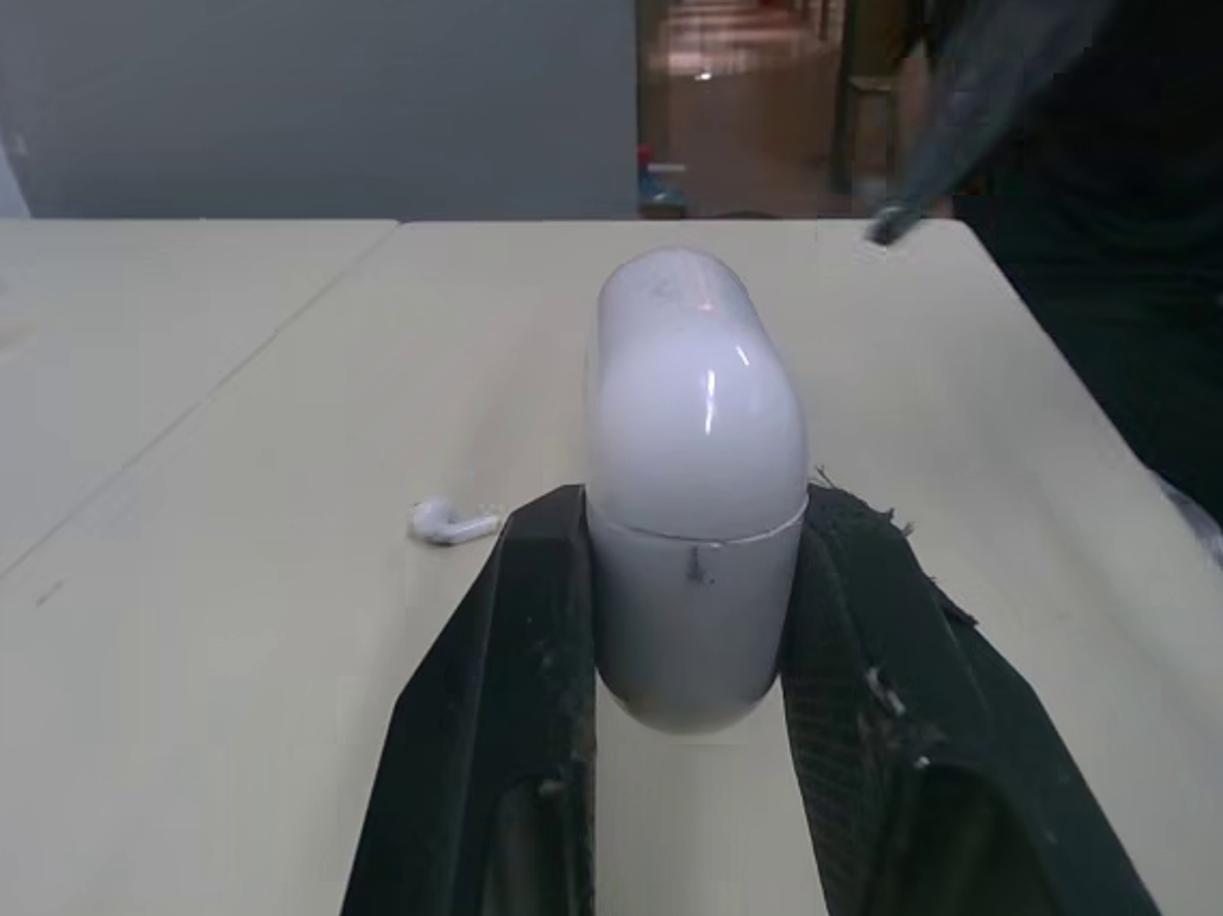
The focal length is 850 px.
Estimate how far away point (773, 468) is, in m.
0.073
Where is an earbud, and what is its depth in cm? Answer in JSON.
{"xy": [445, 524], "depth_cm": 28.3}
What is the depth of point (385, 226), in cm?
57.8
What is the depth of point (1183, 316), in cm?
87.6
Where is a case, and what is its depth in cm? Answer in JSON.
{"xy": [696, 483], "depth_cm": 7.0}
